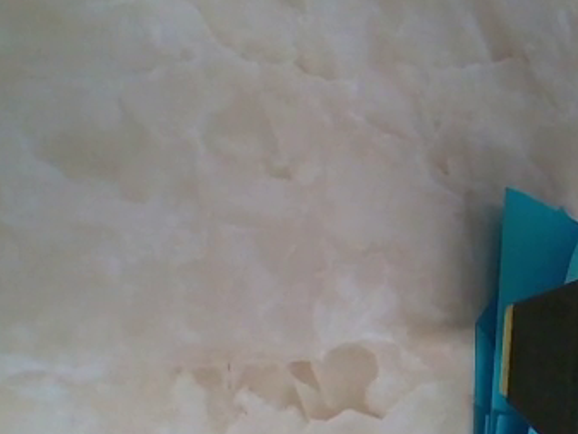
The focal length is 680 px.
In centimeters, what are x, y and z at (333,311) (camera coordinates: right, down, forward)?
(1.6, 3.4, 24.4)

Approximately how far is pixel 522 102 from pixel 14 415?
0.27 metres

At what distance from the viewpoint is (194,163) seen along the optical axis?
222mm

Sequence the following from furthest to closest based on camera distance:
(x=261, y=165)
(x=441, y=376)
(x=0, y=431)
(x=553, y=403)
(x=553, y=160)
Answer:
(x=553, y=160), (x=441, y=376), (x=261, y=165), (x=553, y=403), (x=0, y=431)

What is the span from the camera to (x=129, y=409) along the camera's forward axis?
0.634ft

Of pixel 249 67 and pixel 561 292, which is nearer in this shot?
pixel 561 292

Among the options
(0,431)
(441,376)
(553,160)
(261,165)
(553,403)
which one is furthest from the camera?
(553,160)

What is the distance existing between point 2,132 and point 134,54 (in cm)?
5.0

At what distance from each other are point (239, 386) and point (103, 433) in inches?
1.79

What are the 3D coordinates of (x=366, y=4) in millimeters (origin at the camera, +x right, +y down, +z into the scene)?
(32, -87, 284)

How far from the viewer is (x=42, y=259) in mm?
188

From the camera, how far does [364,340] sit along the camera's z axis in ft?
0.82

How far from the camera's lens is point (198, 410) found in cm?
20.5

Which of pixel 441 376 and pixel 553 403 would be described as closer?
pixel 553 403

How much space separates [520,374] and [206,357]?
109 millimetres

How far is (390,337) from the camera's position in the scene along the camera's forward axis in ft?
0.84

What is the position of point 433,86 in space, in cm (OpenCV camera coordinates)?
(6.4, -5.7, 30.0)

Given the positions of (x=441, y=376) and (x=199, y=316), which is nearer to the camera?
(x=199, y=316)

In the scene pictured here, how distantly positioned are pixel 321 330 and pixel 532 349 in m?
0.07

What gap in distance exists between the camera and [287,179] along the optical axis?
0.24 m

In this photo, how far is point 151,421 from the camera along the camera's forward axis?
7.73 inches

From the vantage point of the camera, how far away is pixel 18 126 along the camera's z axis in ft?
0.63

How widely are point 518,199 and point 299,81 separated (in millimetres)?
121
